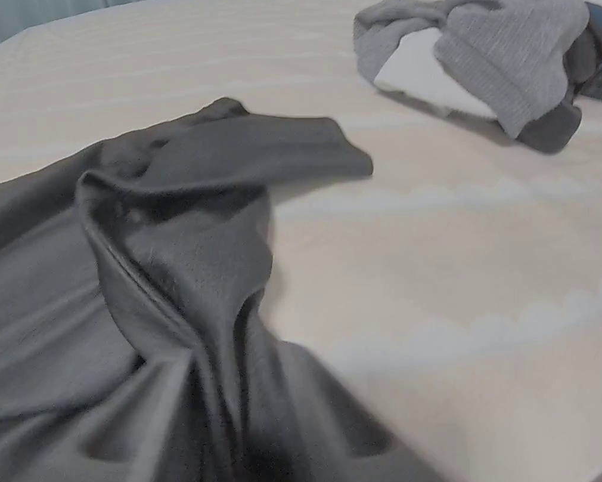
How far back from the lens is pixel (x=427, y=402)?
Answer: 10.3 cm.
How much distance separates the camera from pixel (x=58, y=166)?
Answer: Looks like 12.6 cm.
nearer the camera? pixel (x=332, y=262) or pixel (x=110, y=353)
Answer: Pixel (x=110, y=353) is closest.
